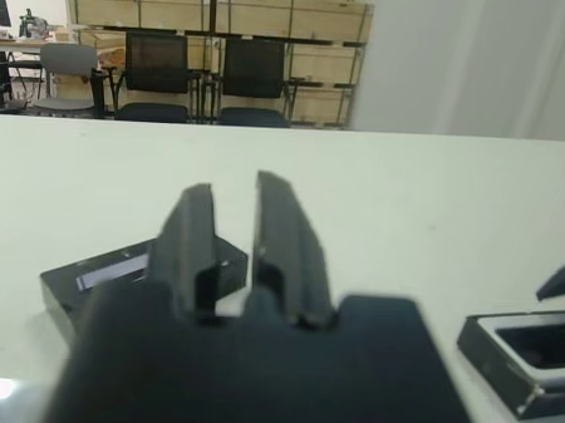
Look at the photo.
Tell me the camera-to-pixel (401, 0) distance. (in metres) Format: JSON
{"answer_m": 2.29}

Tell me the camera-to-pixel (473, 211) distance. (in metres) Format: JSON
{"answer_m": 0.41}

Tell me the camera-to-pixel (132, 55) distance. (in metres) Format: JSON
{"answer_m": 2.17}

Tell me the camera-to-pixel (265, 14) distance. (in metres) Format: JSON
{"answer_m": 2.38}

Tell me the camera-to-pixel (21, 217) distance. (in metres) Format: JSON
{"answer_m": 0.29}

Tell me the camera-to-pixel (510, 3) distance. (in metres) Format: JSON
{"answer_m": 2.12}

